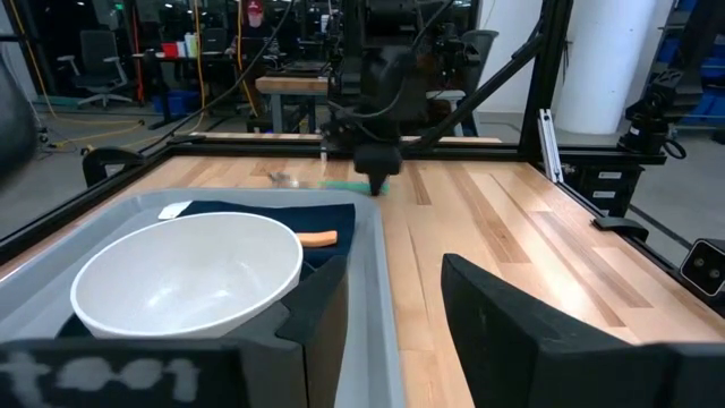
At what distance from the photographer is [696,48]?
649 mm

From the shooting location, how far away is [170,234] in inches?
12.08

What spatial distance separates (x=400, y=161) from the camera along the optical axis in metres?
0.466

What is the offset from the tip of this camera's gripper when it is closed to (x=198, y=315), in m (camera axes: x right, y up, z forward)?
(-0.145, -0.068, 0.186)

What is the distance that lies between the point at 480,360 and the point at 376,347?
0.716ft

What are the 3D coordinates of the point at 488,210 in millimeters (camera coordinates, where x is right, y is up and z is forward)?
(185, -4, 546)

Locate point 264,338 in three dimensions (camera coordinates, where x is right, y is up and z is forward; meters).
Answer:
(-0.017, -0.021, 0.060)

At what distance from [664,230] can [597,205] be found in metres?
1.972

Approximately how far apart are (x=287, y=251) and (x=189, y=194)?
0.297m

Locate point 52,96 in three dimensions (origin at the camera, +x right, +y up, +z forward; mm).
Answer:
(-3233, 1147, 3757)

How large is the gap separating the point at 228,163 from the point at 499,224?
19.65 inches

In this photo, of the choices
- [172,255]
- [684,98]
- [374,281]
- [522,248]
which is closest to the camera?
[172,255]

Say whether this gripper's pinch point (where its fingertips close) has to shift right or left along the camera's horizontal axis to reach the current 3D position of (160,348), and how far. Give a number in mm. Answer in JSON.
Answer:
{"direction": "left", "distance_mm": 30}

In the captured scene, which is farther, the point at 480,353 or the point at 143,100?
the point at 143,100

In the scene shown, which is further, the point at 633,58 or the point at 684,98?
the point at 633,58

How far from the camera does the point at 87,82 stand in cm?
391.2

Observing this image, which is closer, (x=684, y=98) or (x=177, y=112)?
(x=684, y=98)

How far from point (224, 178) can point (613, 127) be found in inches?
167.45

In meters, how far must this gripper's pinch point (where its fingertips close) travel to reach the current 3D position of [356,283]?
0.274

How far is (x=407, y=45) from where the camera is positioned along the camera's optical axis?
41.1 centimetres

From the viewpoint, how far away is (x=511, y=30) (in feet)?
12.120

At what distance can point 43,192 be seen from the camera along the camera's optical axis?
2.472 m

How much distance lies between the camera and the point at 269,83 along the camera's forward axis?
1.980 metres

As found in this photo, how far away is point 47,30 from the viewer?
3619 millimetres

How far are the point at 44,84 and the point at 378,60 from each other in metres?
4.764

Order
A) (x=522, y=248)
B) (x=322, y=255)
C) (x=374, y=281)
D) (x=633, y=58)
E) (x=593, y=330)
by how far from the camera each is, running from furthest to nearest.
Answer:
1. (x=633, y=58)
2. (x=522, y=248)
3. (x=322, y=255)
4. (x=374, y=281)
5. (x=593, y=330)

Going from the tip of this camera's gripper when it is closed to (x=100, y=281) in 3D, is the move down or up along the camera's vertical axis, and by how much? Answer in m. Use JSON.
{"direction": "down", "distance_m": 0.032}
